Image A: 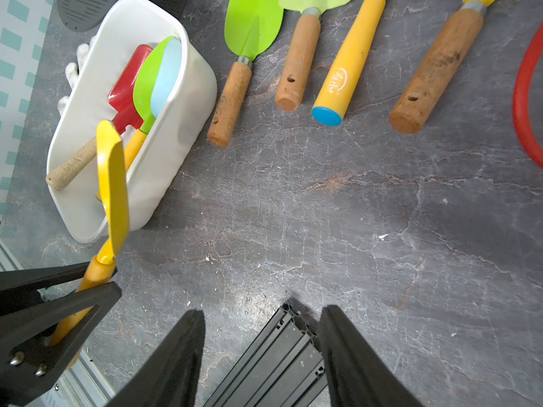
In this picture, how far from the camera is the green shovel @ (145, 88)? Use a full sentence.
The green shovel @ (145, 88) appears at a camera distance of 28.8 centimetres.
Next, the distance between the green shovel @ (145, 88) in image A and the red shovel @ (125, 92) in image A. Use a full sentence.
From the green shovel @ (145, 88) in image A to the red shovel @ (125, 92) in image A it is 3.2 centimetres.
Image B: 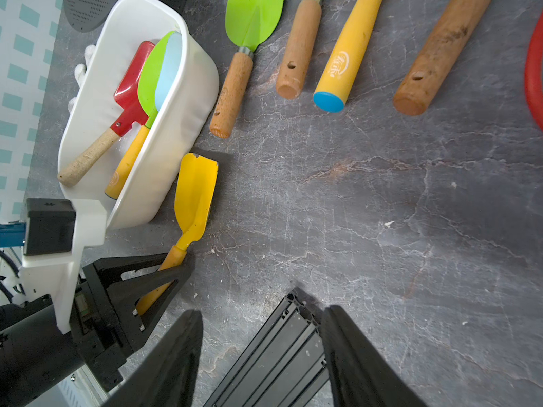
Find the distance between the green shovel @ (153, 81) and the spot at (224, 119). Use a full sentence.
The distance of the green shovel @ (153, 81) from the spot at (224, 119) is about 13.9 centimetres.
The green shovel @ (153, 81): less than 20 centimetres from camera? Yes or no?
No
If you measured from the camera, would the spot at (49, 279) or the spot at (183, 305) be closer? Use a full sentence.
Of the two, the spot at (49, 279) and the spot at (183, 305), the one nearest the camera is the spot at (49, 279).
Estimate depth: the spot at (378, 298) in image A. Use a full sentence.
Seen from the camera, the spot at (378, 298) in image A lies at a depth of 18.6 centimetres.
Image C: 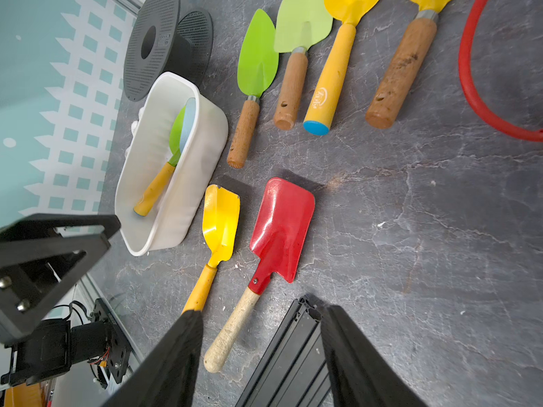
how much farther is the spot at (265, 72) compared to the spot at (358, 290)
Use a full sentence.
The additional distance from the camera to the spot at (265, 72), beyond the spot at (358, 290), is 8.7 centimetres.
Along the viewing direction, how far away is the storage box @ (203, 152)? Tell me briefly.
The storage box @ (203, 152) is at a depth of 29.7 centimetres.
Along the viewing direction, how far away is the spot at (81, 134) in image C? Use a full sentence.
Seen from the camera, the spot at (81, 134) in image C lies at a depth of 62.0 centimetres.
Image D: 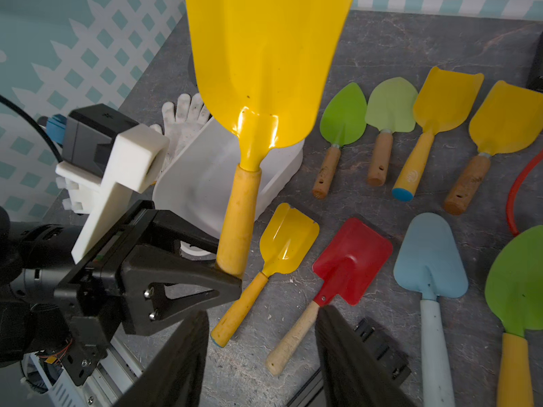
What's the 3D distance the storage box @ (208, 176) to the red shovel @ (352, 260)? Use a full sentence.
The distance from the storage box @ (208, 176) to the red shovel @ (352, 260) is 27.7 centimetres.
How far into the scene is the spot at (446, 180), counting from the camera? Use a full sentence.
The image puts the spot at (446, 180) at a depth of 32.1 centimetres.
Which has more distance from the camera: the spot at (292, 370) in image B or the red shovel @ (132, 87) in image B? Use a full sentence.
For the red shovel @ (132, 87) in image B versus the spot at (292, 370) in image B, the deeper object is the red shovel @ (132, 87) in image B.
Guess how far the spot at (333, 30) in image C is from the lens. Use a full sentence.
Looking through the camera, the spot at (333, 30) in image C is about 24.7 centimetres away.
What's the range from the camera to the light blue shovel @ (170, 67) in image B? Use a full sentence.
In camera coordinates, the light blue shovel @ (170, 67) in image B has a depth of 25.9 centimetres.
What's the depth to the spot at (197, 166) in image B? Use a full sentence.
Looking through the camera, the spot at (197, 166) in image B is about 24.8 centimetres away.
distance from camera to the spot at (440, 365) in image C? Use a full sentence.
The image puts the spot at (440, 365) in image C at a depth of 16.9 centimetres.
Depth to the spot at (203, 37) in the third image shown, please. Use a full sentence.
Looking through the camera, the spot at (203, 37) in the third image shown is about 39.5 centimetres away.
